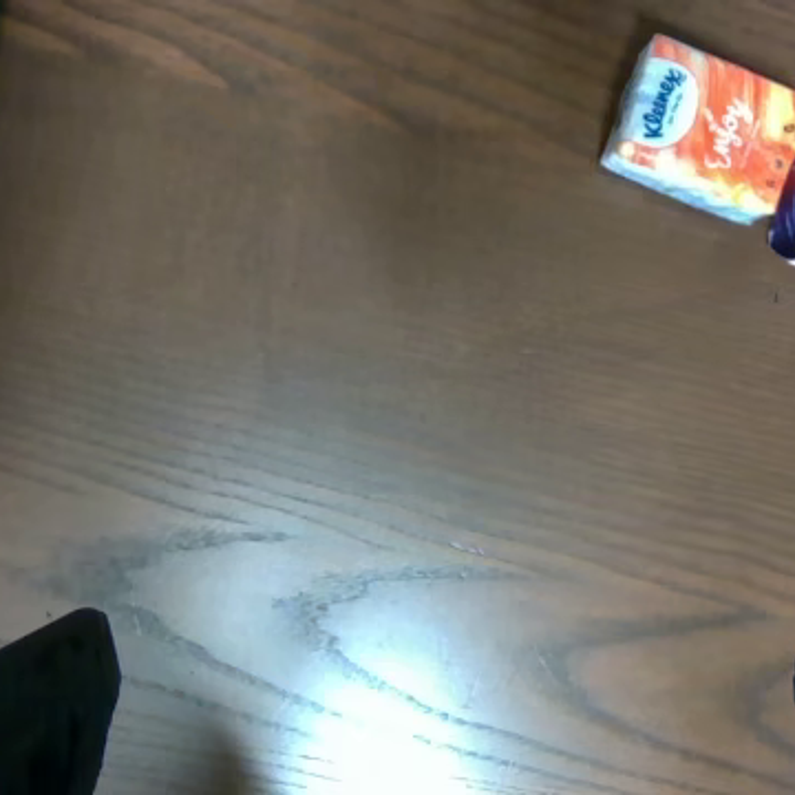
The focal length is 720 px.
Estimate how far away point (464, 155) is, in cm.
31.3
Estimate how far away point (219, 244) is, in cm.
30.8
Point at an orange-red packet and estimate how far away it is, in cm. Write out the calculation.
Pixel: (705, 142)
Opposite edges: (623, 98), (789, 165)
Size in pixels = √((789 - 623)² + (165 - 98)²) = 179 px
True size ≈ 7.4 cm
Distance from the camera = focal length · true size / size in pixels = 720 · 7.4 / 179 = 29.8 cm
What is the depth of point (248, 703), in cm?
32.1
